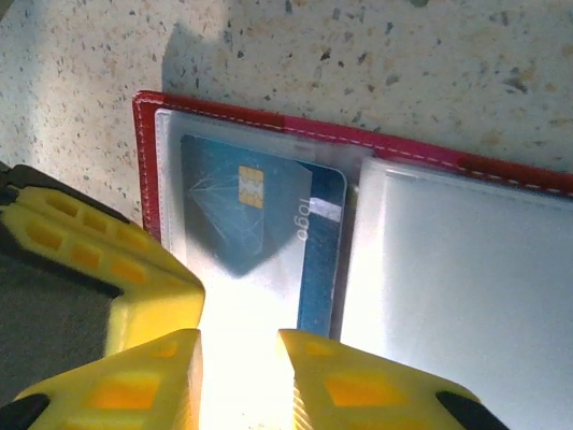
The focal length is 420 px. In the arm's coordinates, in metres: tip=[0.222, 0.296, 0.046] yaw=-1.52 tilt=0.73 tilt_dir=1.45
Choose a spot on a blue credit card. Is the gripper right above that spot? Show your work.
Blue credit card: pixel (258, 221)
Going straight down, the gripper lands at: (316, 288)
Error right in the image ≈ -0.020 m
Error up in the image ≈ 0.014 m
Image right, in the arm's axes = (cos(yaw), sin(yaw)) = (cos(-1.52), sin(-1.52)) = (0.051, -0.999)
Image up, in the arm's axes = (-sin(yaw), cos(yaw)) = (0.999, 0.051)
Move = error right × image right + error up × image up = -0.020 × (0.051, -0.999) + 0.014 × (0.999, 0.051) = (0.013, 0.021) m
Goal = tip + move = (0.222, 0.296) + (0.013, 0.021) = (0.235, 0.317) m
Distance to move = √(0.013² + 0.021²) = 0.025 m
Lined up (within 0.02 m)? 0.025 ≥ 0.02, so no
